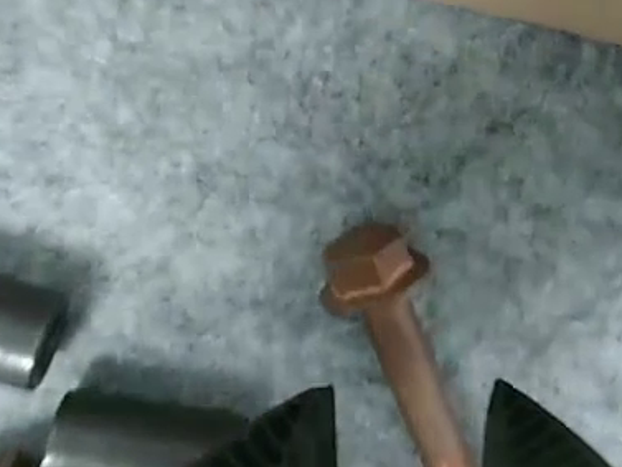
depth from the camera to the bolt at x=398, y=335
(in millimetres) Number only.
136
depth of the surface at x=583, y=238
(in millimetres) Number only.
143
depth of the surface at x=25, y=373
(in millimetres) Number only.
129
